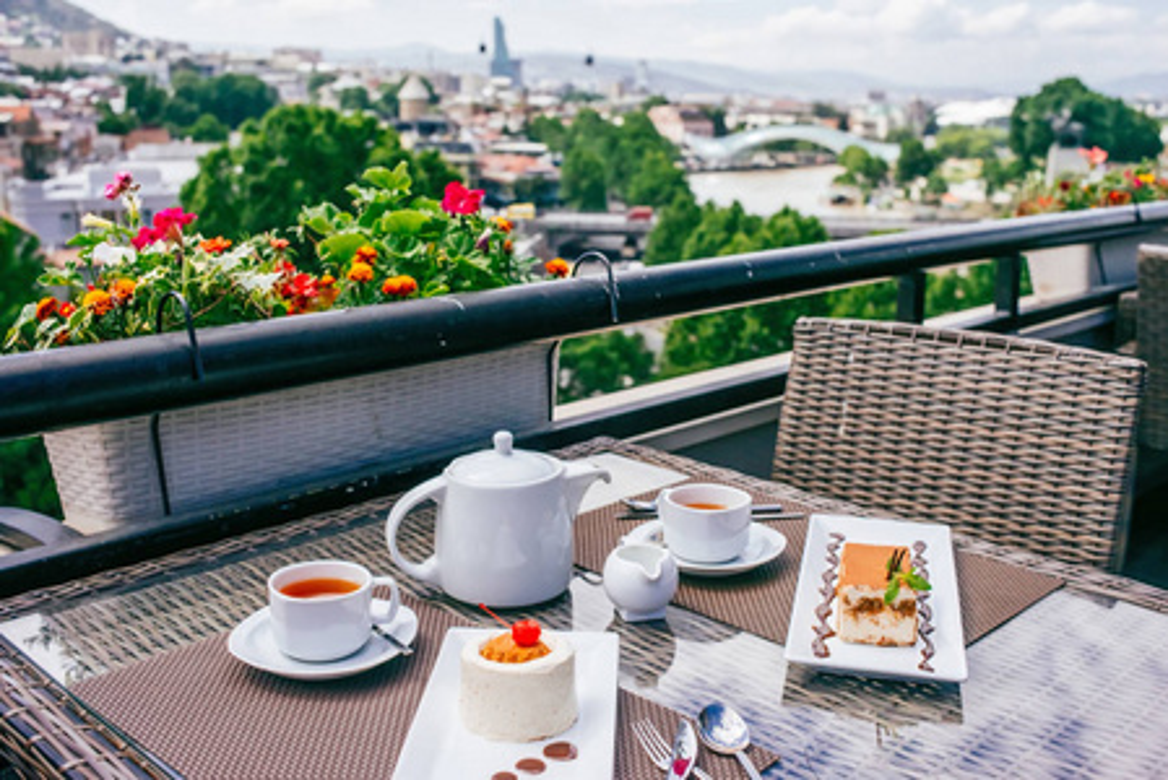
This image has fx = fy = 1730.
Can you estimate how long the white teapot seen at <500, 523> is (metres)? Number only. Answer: 0.20
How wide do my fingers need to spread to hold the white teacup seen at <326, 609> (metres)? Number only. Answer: 0.10
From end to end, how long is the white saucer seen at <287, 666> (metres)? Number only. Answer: 0.15
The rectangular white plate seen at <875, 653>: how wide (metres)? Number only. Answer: 0.16
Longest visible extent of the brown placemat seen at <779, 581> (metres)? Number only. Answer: 0.44
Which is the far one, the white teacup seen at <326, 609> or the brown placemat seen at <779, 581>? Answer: brown placemat
